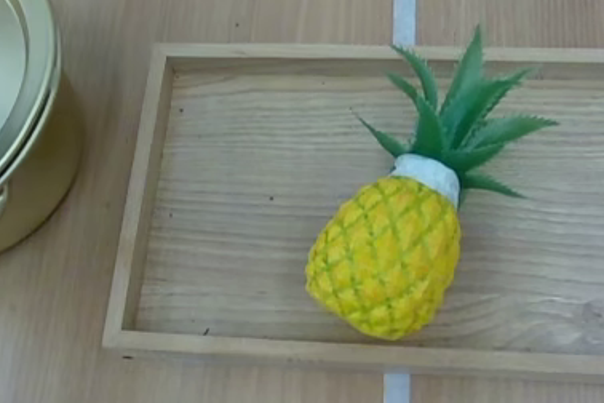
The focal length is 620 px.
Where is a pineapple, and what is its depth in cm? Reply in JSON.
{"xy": [384, 256], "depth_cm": 23.4}
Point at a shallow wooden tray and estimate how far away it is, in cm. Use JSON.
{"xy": [576, 287], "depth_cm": 28.3}
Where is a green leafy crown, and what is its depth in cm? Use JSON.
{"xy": [456, 135], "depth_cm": 25.1}
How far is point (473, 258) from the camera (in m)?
0.291
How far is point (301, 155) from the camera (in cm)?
31.3
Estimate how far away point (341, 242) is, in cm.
24.2
